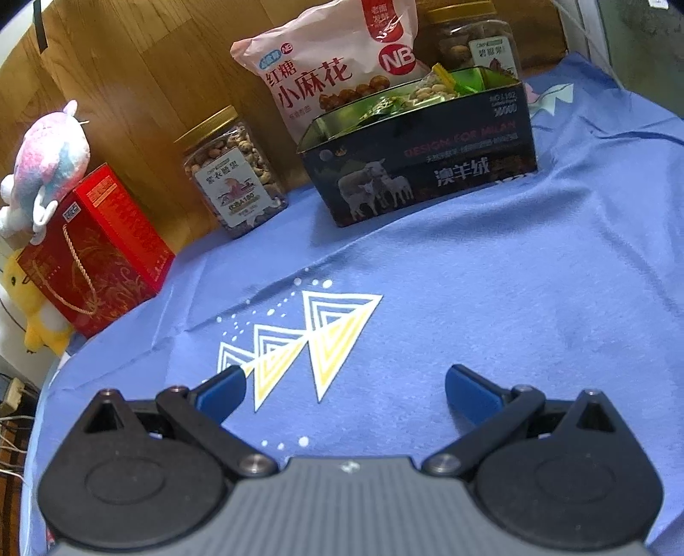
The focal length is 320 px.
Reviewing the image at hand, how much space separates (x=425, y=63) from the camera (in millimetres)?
324

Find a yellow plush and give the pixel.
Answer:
(33, 312)

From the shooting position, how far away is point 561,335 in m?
0.136

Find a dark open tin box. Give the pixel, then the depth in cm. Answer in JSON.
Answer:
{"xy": [427, 170], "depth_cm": 24.6}

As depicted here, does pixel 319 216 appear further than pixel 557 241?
Yes

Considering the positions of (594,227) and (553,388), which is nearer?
(553,388)

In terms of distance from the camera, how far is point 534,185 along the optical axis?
19.4 cm

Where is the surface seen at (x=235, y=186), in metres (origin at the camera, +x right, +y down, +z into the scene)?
(-0.135, -0.127, 0.345)

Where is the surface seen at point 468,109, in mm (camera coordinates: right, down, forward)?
(92, -142, 204)

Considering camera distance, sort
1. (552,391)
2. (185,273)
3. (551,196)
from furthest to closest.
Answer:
(185,273) > (551,196) > (552,391)

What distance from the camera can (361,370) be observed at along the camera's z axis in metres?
0.175

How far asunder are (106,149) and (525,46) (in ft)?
2.195

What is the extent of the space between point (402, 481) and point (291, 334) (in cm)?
17.1

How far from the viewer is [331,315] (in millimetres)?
214

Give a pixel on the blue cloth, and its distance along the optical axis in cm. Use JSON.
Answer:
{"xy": [470, 299], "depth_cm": 17.6}

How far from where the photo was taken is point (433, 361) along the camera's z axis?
161mm

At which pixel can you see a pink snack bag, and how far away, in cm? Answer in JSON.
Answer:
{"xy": [334, 72], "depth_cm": 29.5}

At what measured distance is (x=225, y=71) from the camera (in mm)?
322

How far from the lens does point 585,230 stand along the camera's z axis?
0.163m

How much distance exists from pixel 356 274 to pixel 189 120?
13.60 inches

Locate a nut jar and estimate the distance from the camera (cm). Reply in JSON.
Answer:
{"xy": [233, 175], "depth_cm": 33.6}

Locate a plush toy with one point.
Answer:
(46, 158)

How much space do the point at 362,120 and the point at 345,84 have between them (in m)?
0.081
